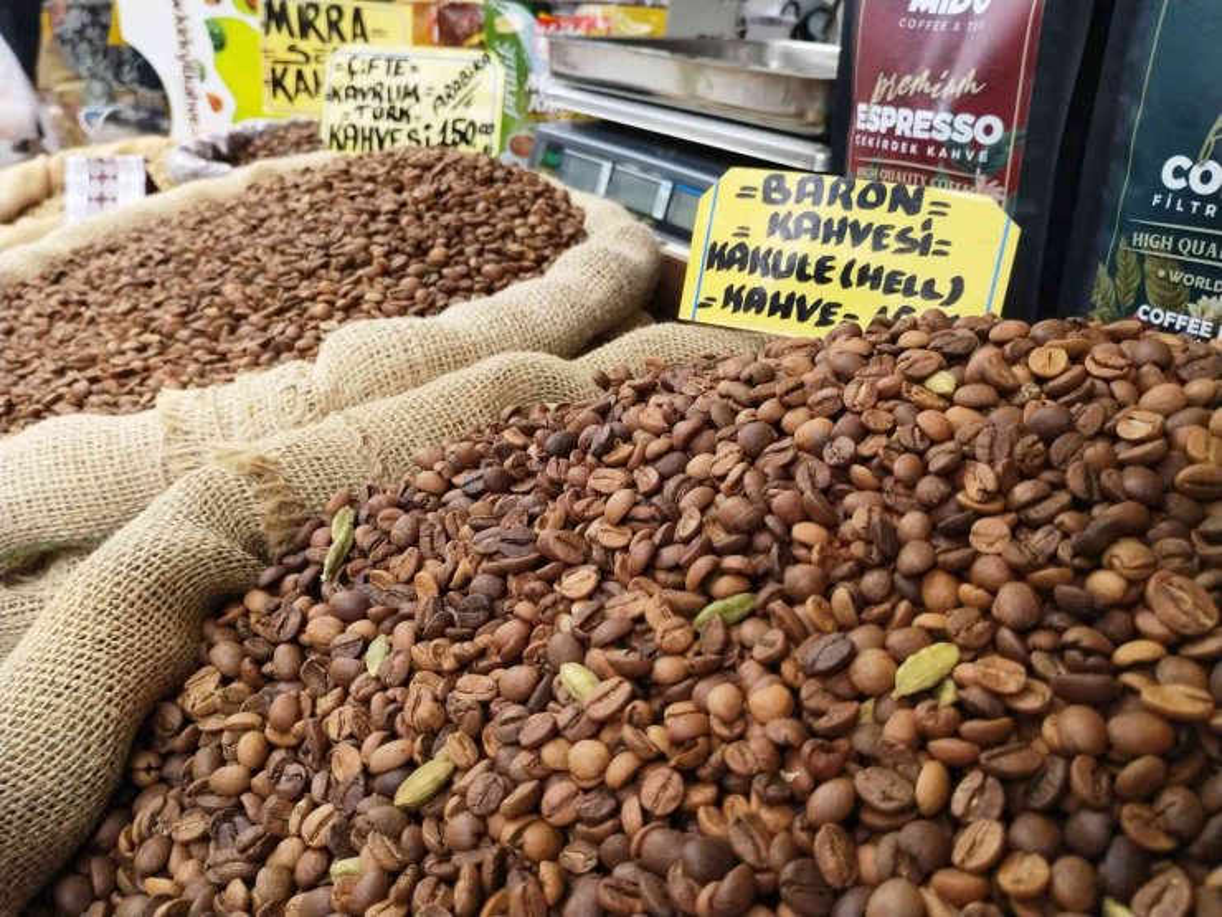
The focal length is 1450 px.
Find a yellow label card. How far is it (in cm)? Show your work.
Location: (841, 251)
Edge pixels: (692, 255), (1016, 245)
Size in pixels = sqrt((1016 - 692)**2 + (255 - 245)**2) = 324 px
Physical size ~ 14.6 cm
Distance from the camera = focal length * physical size / size in pixels = 1450 * 14.6 / 324 = 65.3 cm
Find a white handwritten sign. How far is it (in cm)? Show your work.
Location: (413, 99)
Edge pixels: (326, 99), (502, 99)
Size in pixels = 502 - 326 = 176 px
Physical size ~ 12.0 cm
Distance from the camera = focal length * physical size / size in pixels = 1450 * 12.0 / 176 = 98.9 cm
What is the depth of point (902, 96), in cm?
67.8
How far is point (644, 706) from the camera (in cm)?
49.9
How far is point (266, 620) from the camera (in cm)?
58.9
